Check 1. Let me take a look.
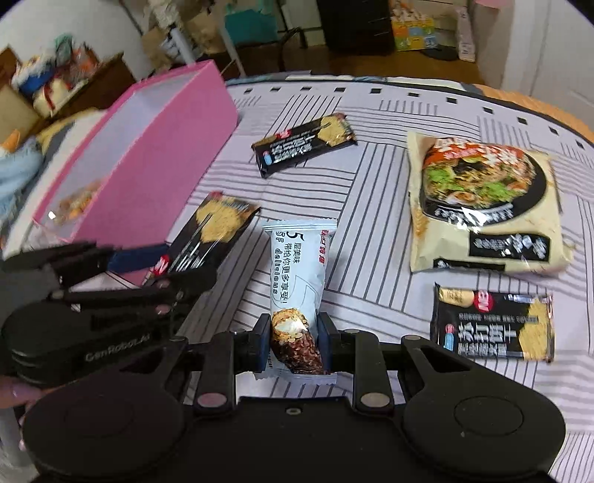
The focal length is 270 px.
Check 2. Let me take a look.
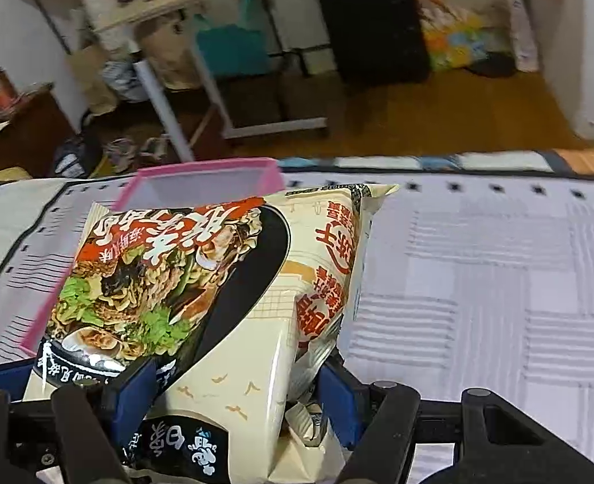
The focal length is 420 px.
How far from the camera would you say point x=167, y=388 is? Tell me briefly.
It's 117 millimeters away.
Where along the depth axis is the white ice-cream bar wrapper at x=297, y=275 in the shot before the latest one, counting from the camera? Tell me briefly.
I'd estimate 141 millimeters.
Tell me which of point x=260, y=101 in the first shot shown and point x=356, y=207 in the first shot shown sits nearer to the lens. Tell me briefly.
It's point x=356, y=207 in the first shot shown.
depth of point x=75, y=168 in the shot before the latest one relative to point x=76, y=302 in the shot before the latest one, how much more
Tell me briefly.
That's about 210 millimeters.
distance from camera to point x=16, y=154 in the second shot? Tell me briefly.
Its depth is about 1105 millimeters.
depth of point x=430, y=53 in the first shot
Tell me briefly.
Its depth is about 1044 millimeters.
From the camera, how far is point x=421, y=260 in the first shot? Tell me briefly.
Depth: 196 millimeters.
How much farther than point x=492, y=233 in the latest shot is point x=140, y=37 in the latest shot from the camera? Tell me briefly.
Point x=140, y=37 in the latest shot sits 965 millimeters further back.
